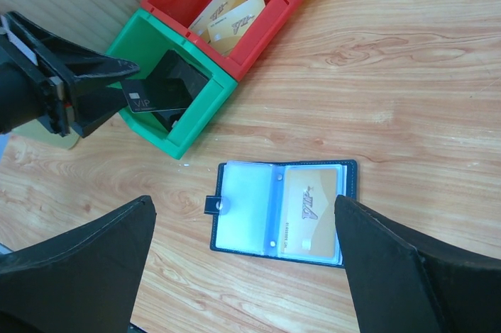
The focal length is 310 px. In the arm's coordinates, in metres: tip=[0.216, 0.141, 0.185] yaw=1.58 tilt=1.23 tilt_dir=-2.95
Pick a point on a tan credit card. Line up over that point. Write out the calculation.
Tan credit card: pixel (308, 232)
Going straight down, the gripper lands at: (319, 235)
Offset right in the picture ≈ -0.011 m
Offset up in the picture ≈ 0.004 m
Picture right, in the arm's axes = (cos(yaw), sin(yaw)) = (cos(1.58), sin(1.58)) = (-0.009, 1.000)
Picture up, in the arm's axes = (-sin(yaw), cos(yaw)) = (-1.000, -0.009)
Move = offset right × picture right + offset up × picture up = -0.011 × (-0.009, 1.000) + 0.004 × (-1.000, -0.009) = (-0.004, -0.011) m
Goal = tip + move = (0.216, 0.141) + (-0.004, -0.011) = (0.212, 0.130) m
Distance to move = √((-0.004)² + (-0.011)²) = 0.012 m
Lined up already (within 0.02 m)? 0.012 < 0.02, so yes
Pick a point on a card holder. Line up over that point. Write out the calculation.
Card holder: pixel (270, 207)
Going straight down, the gripper lands at: (319, 235)
Offset right in the picture ≈ -0.049 m
Offset up in the picture ≈ 0.031 m
Picture right, in the arm's axes = (cos(yaw), sin(yaw)) = (cos(1.58), sin(1.58)) = (-0.009, 1.000)
Picture up, in the arm's axes = (-sin(yaw), cos(yaw)) = (-1.000, -0.009)
Move = offset right × picture right + offset up × picture up = -0.049 × (-0.009, 1.000) + 0.031 × (-1.000, -0.009) = (-0.031, -0.049) m
Goal = tip + move = (0.216, 0.141) + (-0.031, -0.049) = (0.185, 0.092) m
Distance to move = √((-0.031)² + (-0.049)²) = 0.058 m
Lined up already (within 0.02 m)? 0.058 ≥ 0.02, so no
